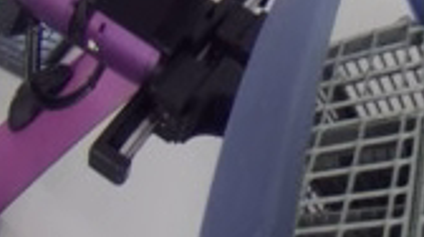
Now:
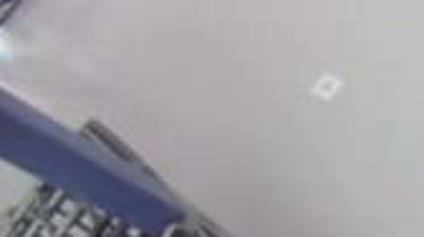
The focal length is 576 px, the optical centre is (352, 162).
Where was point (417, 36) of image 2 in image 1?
out of view
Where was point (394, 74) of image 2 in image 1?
out of view
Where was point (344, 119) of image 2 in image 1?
out of view
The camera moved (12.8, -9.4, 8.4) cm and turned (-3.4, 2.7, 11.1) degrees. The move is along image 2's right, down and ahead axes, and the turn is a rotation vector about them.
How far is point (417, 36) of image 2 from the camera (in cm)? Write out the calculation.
Match in image 1: out of view, so can't triangulate
Depth ≈ 31.9 cm
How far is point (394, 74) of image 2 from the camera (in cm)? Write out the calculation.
Match in image 1: out of view, so can't triangulate
Depth ≈ 31.0 cm
